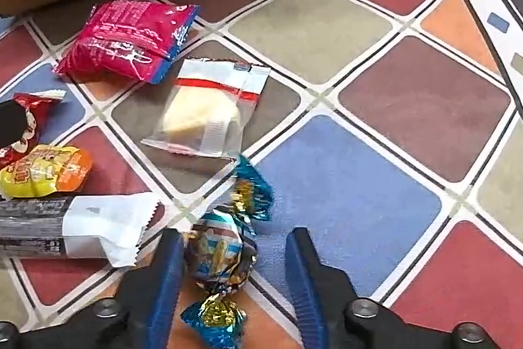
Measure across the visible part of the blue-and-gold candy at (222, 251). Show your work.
Actual size ≈ 2.3 cm
Edge pixels: (185, 243), (256, 259)
Size in the image = √((256 - 185)² + (259 - 243)²) = 73 px
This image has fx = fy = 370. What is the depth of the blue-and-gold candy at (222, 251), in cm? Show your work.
Distance from the camera = focal length × actual size / size in the image = 370 × 2.3 / 73 = 11.7 cm
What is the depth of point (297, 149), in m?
0.148
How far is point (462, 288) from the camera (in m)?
0.105
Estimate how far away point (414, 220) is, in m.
0.122
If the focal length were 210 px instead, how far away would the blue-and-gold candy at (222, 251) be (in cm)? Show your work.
Distance from the camera = focal length × actual size / size in the image = 210 × 2.3 / 73 = 6.6 cm
